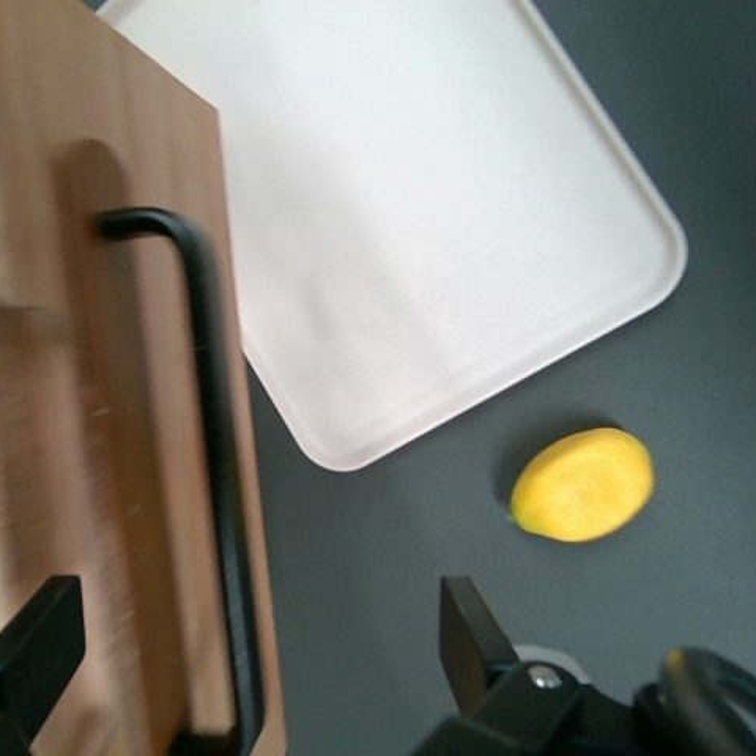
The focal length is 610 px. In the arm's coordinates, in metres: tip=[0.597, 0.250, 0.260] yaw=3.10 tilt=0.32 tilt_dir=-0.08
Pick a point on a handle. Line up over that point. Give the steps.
Handle: pixel (214, 443)
Going straight down, the gripper lands at: (409, 409)
Offset right in the image ≈ -0.017 m
Offset up in the image ≈ 0.033 m (measured in the arm's xy plane; from this camera angle, the point appears below the landing spot)
Image right, in the arm's axes = (cos(yaw), sin(yaw)) = (cos(3.10), sin(3.10)) = (-0.999, 0.042)
Image up, in the arm's axes = (-sin(yaw), cos(yaw)) = (-0.042, -0.999)
Move = offset right · image right + offset up · image up = -0.017 · (-0.999, 0.042) + 0.033 · (-0.042, -0.999) = (0.016, -0.034) m
New position = tip + move = (0.597, 0.250) + (0.016, -0.034) = (0.613, 0.216) m
Length of the move = √(0.016² + (-0.034)²) = 0.038 m
Lined up before moving (within 0.02 m)? 0.038 ≥ 0.02, so no
